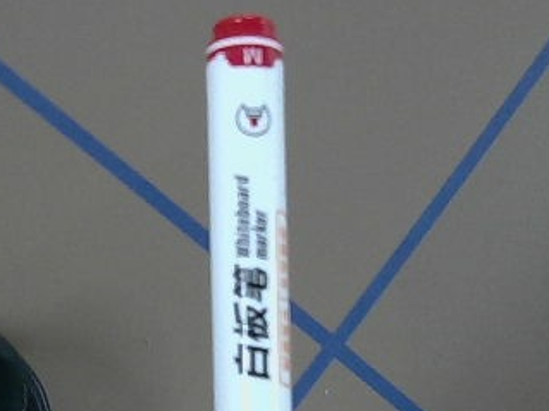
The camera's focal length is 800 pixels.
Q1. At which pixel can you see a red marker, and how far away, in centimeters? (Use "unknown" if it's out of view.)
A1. x=253, y=324, 14.7 cm

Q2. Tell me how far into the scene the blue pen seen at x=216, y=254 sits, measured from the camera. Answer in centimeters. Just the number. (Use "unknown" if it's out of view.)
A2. unknown

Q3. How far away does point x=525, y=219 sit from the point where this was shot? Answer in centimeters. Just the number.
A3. 53.2

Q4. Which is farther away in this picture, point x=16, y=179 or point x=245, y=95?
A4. point x=16, y=179

